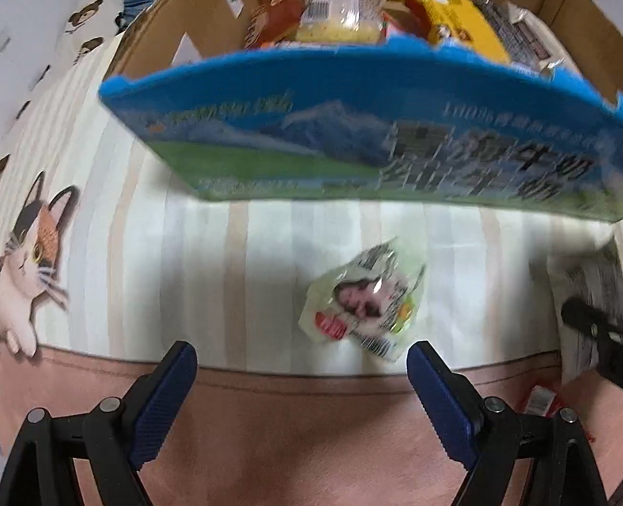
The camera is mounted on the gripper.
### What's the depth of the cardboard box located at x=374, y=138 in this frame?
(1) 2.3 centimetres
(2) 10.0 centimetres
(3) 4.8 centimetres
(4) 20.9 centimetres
(2)

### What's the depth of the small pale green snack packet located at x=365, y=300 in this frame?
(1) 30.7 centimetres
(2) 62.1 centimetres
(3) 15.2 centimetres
(3)

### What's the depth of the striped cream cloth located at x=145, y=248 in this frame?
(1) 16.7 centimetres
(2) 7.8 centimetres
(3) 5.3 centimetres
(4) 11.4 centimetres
(1)

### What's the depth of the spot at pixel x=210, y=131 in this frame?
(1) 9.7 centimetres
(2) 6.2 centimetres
(1)

